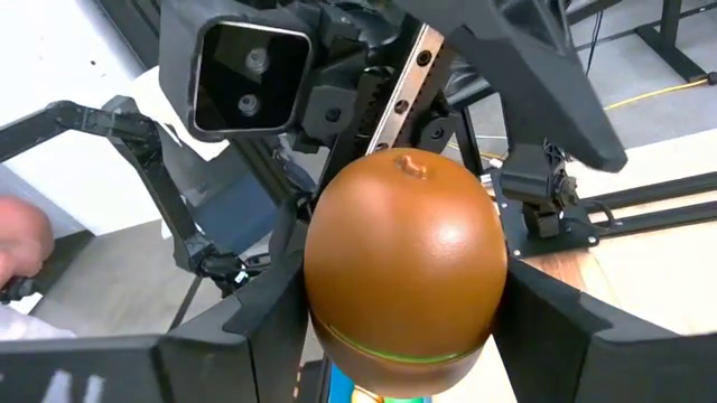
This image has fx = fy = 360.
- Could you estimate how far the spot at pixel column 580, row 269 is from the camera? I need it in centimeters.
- 53.1 centimeters from the camera.
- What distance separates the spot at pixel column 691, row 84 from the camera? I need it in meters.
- Roughly 1.863 meters from the viewpoint.
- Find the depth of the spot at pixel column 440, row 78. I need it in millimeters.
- It's roughly 150 millimeters from the lens.
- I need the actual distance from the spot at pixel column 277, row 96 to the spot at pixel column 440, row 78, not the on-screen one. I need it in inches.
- Close to 2.6 inches.
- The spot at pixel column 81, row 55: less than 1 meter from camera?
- No.
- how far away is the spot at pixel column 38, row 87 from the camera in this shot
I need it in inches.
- Roughly 88.8 inches.
